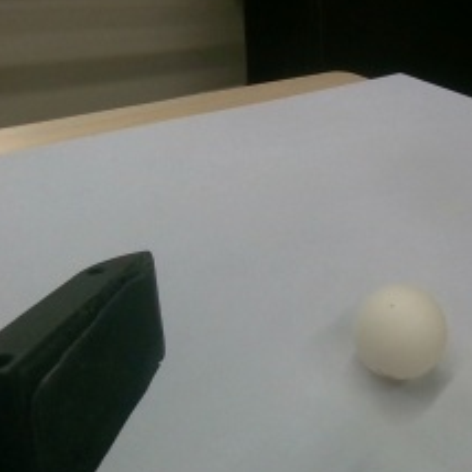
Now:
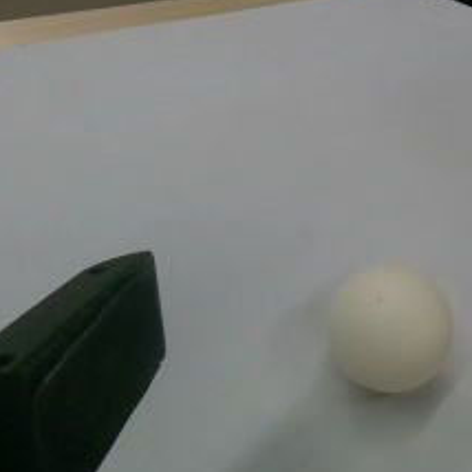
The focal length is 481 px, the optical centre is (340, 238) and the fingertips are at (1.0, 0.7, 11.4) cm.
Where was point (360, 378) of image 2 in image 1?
[378, 365]
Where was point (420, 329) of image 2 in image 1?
[423, 328]
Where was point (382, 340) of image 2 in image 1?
[394, 334]
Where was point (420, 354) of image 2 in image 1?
[424, 347]
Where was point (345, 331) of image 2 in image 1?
[365, 331]
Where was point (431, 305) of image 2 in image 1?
[431, 312]
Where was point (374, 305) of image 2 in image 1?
[388, 310]
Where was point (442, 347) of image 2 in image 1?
[440, 343]
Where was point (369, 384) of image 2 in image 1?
[385, 371]
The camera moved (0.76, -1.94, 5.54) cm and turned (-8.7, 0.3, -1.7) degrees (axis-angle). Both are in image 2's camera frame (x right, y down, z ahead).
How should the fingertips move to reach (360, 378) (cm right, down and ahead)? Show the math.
In image 1: (378, 365)
Lens distortion: small
Corrected for the turn = (378, 365) rotated by (8.7, -0.3, 1.7) degrees = (372, 290)
Disparity in y = 290 - 378 = -88 px
Pixels from centre = 290 - 238 = 52 px
Depth = (focal length * move down - pixels from centre * move ahead) / disparity = (481 * (-1.94) - 52 * 5.54) / (-88) = (-933.14 - 288.08) / (-88) = -1221.22 / (-88) = 13.9 cm
Right of the camera = (x - centre x) * depth / focal length = (360 - 340) * 13.9 / 481 = 0.6 cm
Down from the camera = (y - centre y) * depth / focal length = (378 - 238) * 13.9 / 481 = 4.0 cm
Offset = (right, down, depth) - fingertips = (0.6, 4.0, 13.9) - (1.0, 0.7, 11.4) = (-0.4, 3.3, 2.5) cm
Between the fingers? no
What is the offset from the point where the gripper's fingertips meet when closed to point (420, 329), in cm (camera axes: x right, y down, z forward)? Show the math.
In image 1: (423, 328)
Lens distortion: small
Corrected for the turn = (423, 328) rotated by (8.7, -0.3, 1.7) degrees = (417, 256)
Disparity in y = 256 - 329 = -73 px
Pixels from centre = 256 - 238 = 18 px
Depth = (focal length * move down - pixels from centre * move ahead) / disparity = (481 * (-1.94) - 18 * 5.54) / (-73) = (-933.14 - 99.72) / (-73) = -1032.86 / (-73) = 14.1 cm
Right of the camera = (x - centre x) * depth / focal length = (420 - 340) * 14.1 / 481 = 2.3 cm
Down from the camera = (y - centre y) * depth / focal length = (329 - 238) * 14.1 / 481 = 2.7 cm
Offset = (right, down, depth) - fingertips = (2.3, 2.7, 14.1) - (1.0, 0.7, 11.4) = (1.3, 2.0, 2.7) cm
Between the fingers? no
